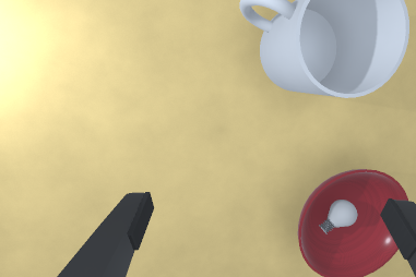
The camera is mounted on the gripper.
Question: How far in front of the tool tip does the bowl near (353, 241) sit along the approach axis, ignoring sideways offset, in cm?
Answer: Approx. 11.8 centimetres

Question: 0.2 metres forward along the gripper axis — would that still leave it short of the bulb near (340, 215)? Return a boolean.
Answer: False

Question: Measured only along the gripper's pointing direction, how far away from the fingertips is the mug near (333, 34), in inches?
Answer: Approx. 8.2 inches

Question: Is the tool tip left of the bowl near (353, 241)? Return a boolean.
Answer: True

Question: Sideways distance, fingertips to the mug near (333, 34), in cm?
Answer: Right: 8.5 centimetres

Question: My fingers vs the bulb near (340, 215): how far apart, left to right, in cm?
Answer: Right: 10.2 centimetres

